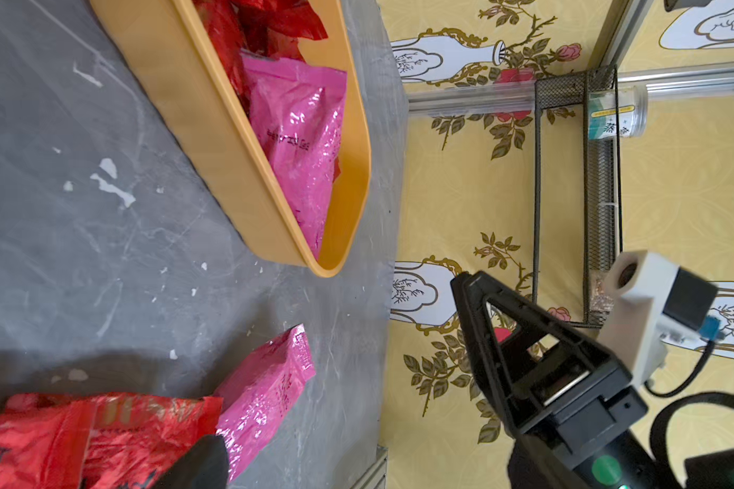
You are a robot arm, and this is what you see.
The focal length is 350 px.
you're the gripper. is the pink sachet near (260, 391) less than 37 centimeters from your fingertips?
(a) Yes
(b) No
a
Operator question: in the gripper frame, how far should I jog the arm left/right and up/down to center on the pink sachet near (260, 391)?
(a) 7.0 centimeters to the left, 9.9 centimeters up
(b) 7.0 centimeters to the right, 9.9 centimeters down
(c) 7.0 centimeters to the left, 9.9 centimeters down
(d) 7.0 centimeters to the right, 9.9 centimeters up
c
